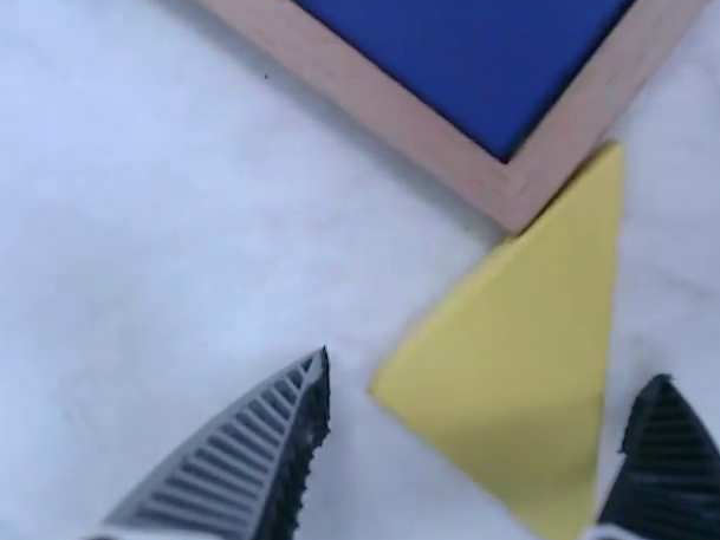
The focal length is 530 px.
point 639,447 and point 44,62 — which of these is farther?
point 44,62

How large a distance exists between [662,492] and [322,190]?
8.3 cm

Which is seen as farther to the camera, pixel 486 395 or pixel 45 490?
pixel 45 490

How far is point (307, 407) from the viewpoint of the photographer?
107mm

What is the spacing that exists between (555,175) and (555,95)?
0.049 feet

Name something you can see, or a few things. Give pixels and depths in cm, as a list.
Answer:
- yellow triangle (526, 346): 11.3 cm

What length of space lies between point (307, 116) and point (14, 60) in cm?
6.6

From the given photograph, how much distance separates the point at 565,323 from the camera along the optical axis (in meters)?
0.113

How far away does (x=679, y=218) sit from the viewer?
10.7 centimetres

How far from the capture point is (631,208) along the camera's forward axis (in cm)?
10.8

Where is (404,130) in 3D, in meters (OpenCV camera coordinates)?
(0.009, -0.027, 0.105)

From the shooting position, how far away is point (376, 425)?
13.0cm

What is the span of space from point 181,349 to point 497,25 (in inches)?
3.88

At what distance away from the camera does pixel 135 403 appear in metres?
0.136

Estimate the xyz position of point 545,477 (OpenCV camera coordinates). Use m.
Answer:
(0.044, 0.049, 0.126)

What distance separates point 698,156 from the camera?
104 mm

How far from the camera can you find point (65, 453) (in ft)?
0.467

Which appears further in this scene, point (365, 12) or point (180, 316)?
point (180, 316)
